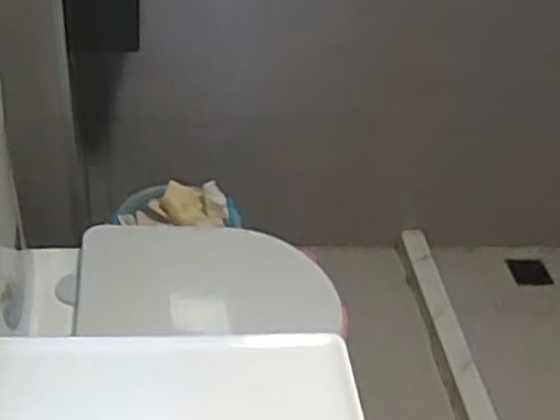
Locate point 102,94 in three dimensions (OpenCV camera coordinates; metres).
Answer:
(-0.323, -0.205, 1.368)

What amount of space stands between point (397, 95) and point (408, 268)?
1.356 feet

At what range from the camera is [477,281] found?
190.1 cm

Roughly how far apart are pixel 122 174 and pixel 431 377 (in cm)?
81.5

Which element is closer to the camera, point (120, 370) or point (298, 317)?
point (120, 370)

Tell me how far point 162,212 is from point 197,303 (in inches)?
10.70

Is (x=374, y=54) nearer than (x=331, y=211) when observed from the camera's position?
Yes

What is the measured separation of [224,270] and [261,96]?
435 millimetres

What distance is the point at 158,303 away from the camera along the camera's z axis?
1237 millimetres

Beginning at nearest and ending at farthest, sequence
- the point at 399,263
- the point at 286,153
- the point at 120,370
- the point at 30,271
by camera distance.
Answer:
1. the point at 120,370
2. the point at 30,271
3. the point at 286,153
4. the point at 399,263

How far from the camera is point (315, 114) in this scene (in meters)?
1.634

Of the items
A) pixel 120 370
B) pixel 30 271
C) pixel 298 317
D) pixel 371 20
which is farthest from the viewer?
pixel 371 20

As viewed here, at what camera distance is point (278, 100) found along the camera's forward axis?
1.564 metres

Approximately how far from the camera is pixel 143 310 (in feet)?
4.035

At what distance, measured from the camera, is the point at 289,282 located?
1.303 m

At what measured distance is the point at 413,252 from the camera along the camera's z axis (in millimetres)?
1757

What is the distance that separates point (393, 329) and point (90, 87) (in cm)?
86.5

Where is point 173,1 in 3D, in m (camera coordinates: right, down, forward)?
(-0.187, -0.353, 1.343)

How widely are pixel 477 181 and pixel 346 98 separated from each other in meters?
0.429

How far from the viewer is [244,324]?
1.291 metres

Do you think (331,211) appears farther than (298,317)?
Yes

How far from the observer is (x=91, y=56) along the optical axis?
126.3 cm

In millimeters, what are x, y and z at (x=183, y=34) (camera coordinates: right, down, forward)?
(-172, -301, 1356)
